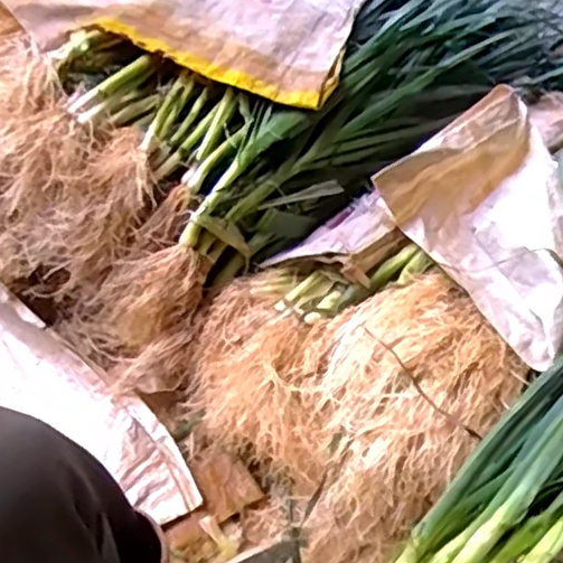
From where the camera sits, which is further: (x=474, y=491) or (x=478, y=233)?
(x=478, y=233)

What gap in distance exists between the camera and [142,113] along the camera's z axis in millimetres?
755

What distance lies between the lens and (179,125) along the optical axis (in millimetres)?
760

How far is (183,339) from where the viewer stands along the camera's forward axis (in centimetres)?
75.7

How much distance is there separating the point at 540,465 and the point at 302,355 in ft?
0.906

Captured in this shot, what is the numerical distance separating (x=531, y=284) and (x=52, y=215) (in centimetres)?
48.4

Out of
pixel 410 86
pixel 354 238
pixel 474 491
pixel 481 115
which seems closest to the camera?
pixel 474 491

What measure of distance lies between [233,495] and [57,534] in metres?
0.430

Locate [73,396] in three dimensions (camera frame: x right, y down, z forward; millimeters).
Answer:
(-237, 133, 807)

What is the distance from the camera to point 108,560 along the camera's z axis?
15.74 inches

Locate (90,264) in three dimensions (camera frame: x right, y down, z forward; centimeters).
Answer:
(-20.2, -1.8, 74.9)

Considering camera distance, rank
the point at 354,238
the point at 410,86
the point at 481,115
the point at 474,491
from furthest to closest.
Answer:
the point at 410,86 → the point at 354,238 → the point at 481,115 → the point at 474,491

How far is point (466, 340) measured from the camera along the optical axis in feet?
1.884

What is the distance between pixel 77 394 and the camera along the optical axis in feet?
2.639

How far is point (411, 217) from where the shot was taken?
0.590m

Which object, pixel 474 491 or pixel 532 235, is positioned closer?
pixel 474 491

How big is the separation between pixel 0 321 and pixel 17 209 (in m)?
0.159

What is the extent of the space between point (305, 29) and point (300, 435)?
48.0 cm

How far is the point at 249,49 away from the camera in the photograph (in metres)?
0.788

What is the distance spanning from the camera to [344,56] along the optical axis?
31.42 inches

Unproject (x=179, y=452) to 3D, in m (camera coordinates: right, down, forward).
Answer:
(-0.111, 0.190, 0.765)

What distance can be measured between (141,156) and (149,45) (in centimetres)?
13.5

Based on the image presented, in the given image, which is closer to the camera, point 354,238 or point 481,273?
point 481,273
